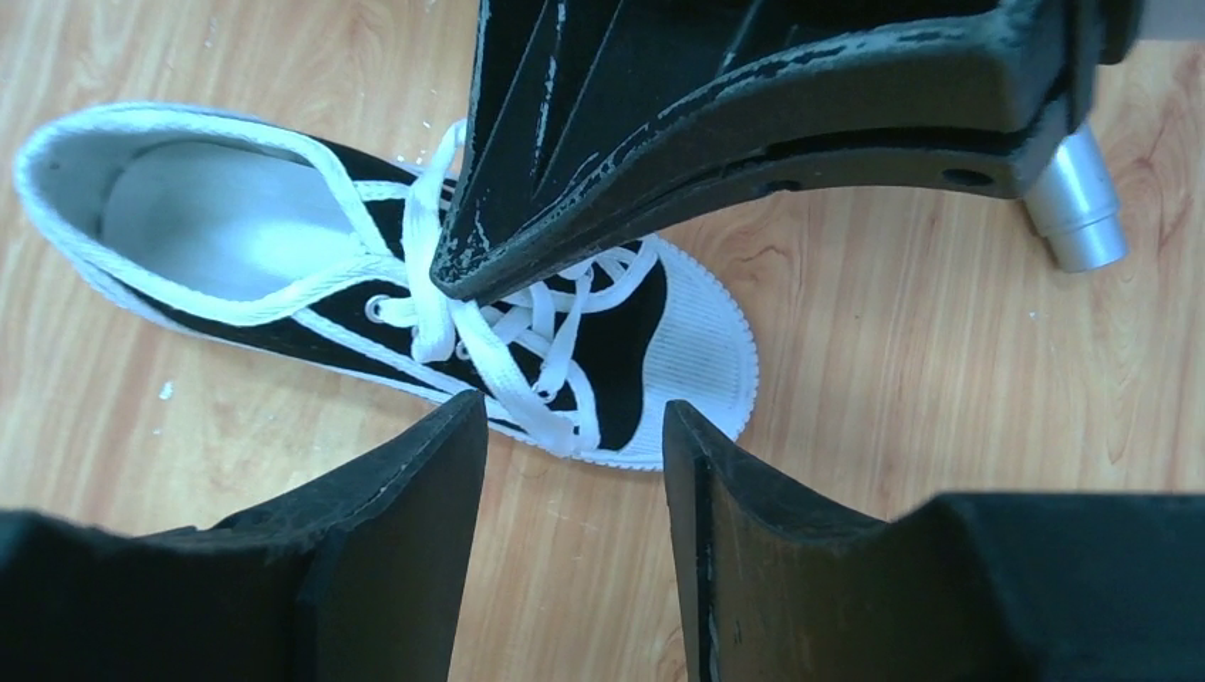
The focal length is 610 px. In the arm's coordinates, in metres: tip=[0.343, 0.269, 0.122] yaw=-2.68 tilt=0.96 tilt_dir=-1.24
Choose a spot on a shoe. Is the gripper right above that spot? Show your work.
Shoe: at (236, 226)
Spot straight below the gripper: (549, 403)
Error right in the picture ≈ -0.107 m
Error up in the picture ≈ 0.062 m
Picture right, in the arm's axes = (cos(yaw), sin(yaw)) = (cos(-2.68), sin(-2.68)) = (-0.895, -0.445)
Picture up, in the arm's axes = (-sin(yaw), cos(yaw)) = (0.445, -0.895)
Move = error right × picture right + error up × picture up = -0.107 × (-0.895, -0.445) + 0.062 × (0.445, -0.895) = (0.123, -0.008) m
Goal = tip + move = (0.343, 0.269) + (0.123, -0.008) = (0.466, 0.261) m
Distance to move = √(0.123² + (-0.008)²) = 0.123 m
Lined up (within 0.02 m)? 0.123 ≥ 0.02, so no
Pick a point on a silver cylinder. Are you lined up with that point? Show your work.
Silver cylinder: at (1073, 202)
Spot straight below the gripper: (549, 403)
Error right in the picture ≈ 0.234 m
Error up in the picture ≈ 0.086 m
Picture right, in the arm's axes = (cos(yaw), sin(yaw)) = (cos(-2.68), sin(-2.68)) = (-0.895, -0.445)
Picture up, in the arm's axes = (-sin(yaw), cos(yaw)) = (0.445, -0.895)
Move = error right × picture right + error up × picture up = 0.234 × (-0.895, -0.445) + 0.086 × (0.445, -0.895) = (-0.171, -0.181) m
Goal = tip + move = (0.343, 0.269) + (-0.171, -0.181) = (0.172, 0.088) m
Distance to move = √((-0.171)² + (-0.181)²) = 0.249 m
Lined up (within 0.02 m)? 0.249 ≥ 0.02, so no
